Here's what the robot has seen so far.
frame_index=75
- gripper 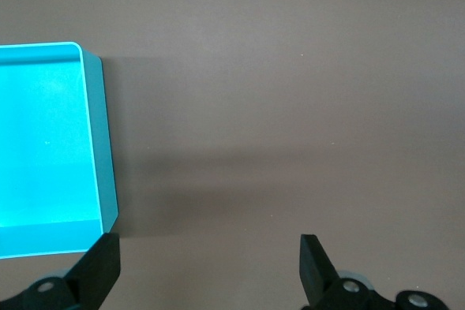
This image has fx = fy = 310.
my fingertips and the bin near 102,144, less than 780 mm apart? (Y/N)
Y

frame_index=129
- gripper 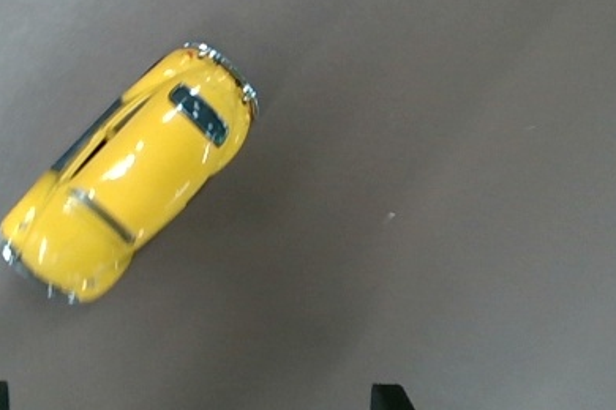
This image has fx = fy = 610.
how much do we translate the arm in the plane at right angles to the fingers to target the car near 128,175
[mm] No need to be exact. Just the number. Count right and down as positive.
(-24, -55)

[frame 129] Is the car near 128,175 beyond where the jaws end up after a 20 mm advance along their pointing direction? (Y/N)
Y

